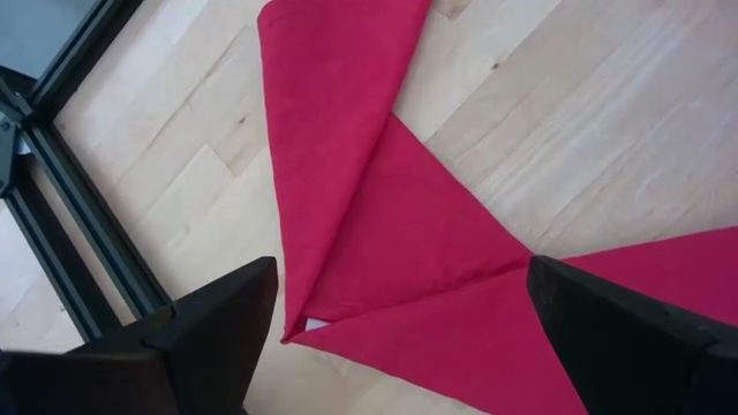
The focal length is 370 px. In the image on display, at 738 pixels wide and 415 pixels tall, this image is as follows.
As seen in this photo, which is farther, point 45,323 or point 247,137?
point 45,323

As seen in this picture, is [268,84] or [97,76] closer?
[268,84]

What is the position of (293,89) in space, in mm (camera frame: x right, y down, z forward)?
(-58, -90, 274)

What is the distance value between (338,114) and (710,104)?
22.5cm

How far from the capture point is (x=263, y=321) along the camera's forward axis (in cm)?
9.6

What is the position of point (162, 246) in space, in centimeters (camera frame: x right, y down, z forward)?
(-18.3, 3.0, 32.3)

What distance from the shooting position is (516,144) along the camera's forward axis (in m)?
0.243

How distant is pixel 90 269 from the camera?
0.340 metres

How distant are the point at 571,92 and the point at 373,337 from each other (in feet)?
0.665

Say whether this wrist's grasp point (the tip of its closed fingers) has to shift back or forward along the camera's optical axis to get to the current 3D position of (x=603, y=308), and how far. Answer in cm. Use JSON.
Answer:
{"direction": "back", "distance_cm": 3.3}

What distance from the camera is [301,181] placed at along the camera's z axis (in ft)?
0.875

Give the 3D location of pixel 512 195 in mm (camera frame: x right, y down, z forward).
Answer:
(91, -10, 240)

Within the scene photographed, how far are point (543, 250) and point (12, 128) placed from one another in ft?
1.592

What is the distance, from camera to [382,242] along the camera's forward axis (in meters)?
0.255

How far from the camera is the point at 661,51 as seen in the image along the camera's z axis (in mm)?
222

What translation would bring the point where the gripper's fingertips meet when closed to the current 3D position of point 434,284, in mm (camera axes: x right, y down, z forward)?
(30, 28, 134)

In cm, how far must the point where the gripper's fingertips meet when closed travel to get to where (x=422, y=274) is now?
14.1

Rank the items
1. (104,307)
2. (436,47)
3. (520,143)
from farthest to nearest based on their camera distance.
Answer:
(104,307)
(436,47)
(520,143)

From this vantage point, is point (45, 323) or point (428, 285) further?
point (45, 323)

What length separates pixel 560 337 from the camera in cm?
9.1

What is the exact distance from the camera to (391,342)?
0.243 metres

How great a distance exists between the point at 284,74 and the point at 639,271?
10.38 inches

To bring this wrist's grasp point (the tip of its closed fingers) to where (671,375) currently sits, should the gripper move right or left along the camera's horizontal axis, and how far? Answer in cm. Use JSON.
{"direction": "right", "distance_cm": 4.0}

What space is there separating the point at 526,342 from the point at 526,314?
0.67 inches

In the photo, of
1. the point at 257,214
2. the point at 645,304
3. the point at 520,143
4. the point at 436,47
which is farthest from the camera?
the point at 257,214

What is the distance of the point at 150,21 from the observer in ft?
1.150

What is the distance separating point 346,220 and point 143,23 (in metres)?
0.288
